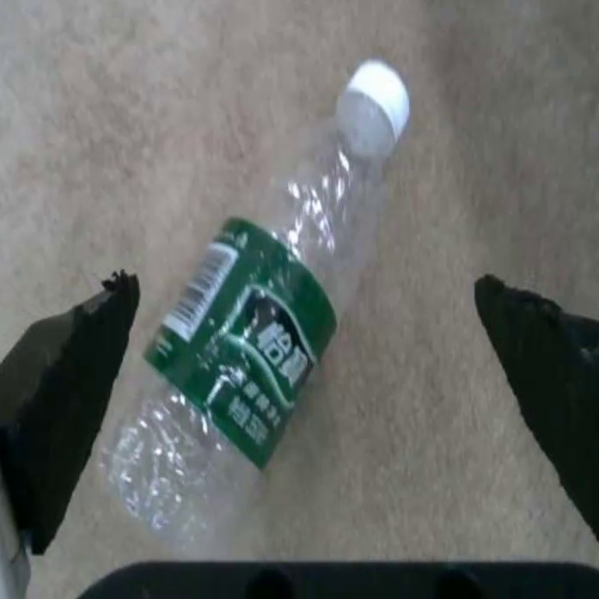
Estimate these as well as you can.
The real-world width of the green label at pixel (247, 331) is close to 2 inches.
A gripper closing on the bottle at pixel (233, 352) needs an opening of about 2 inches.
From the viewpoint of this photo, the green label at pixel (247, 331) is 6 inches away.
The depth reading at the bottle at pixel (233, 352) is 6 inches.
